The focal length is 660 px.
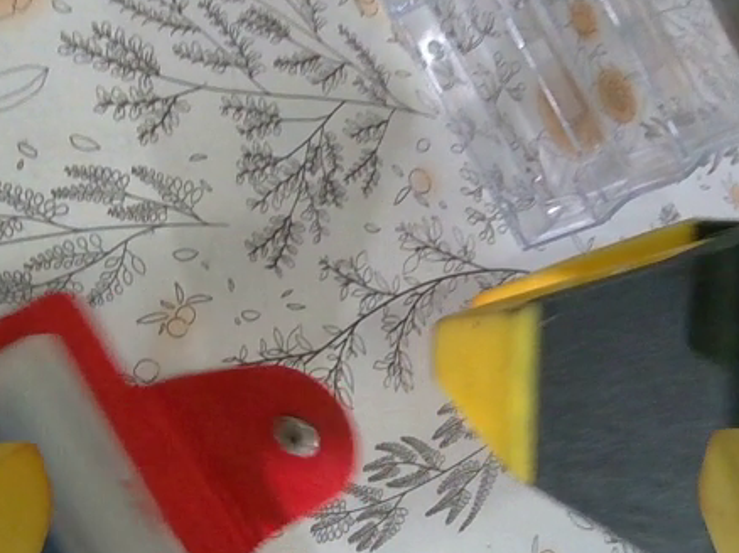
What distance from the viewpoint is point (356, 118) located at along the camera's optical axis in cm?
21.0

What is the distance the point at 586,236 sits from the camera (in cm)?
26.8

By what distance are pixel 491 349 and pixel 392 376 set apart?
0.07 m

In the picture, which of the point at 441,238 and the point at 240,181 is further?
the point at 441,238

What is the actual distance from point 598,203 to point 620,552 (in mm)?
126

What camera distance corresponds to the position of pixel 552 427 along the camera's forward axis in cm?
12.2

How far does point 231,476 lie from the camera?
0.16 meters

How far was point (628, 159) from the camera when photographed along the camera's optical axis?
0.932 feet

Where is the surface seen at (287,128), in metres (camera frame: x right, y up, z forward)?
(-0.025, 0.044, 0.194)

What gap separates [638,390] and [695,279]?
22 mm

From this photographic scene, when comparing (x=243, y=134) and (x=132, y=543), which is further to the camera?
(x=243, y=134)

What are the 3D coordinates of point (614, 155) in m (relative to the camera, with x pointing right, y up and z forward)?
(0.105, 0.052, 0.279)

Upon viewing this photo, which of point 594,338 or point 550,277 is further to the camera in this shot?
point 550,277

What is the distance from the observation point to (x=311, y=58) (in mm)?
204

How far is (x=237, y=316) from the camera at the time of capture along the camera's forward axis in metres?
0.17

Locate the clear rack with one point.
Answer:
(557, 44)

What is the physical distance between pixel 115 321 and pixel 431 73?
0.459 ft

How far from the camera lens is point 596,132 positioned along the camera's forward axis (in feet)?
0.92
